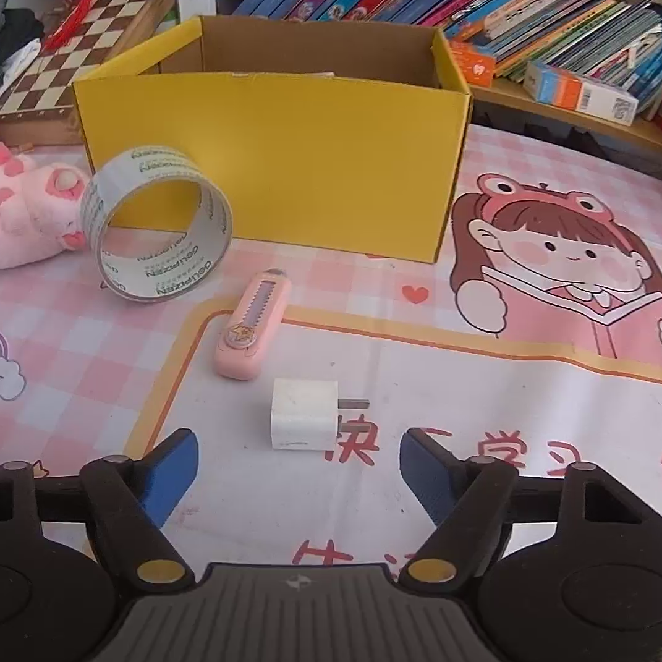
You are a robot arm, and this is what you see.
If someone pokes the right side of the white charger plug from the camera's perspective, does it slide farther or closer with respect to the pink plush toy? -> Closer.
If this image were projected onto a see-through screen, is the pink plush toy on the right or left for viewers on the projector's side? -> Left.
